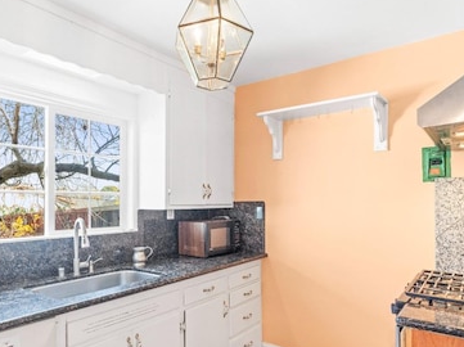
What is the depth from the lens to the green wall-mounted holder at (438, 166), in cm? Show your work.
Edge pixels: (434, 146), (434, 181)
Physical size parallel to the image plane ≈ 22.2 cm
Size in pixels = 181 - 146 = 35 px
Focal length ≈ 360 px
Depth = focal length * physical size / size in pixels = 360 * 22.2 / 35 = 228.3 cm
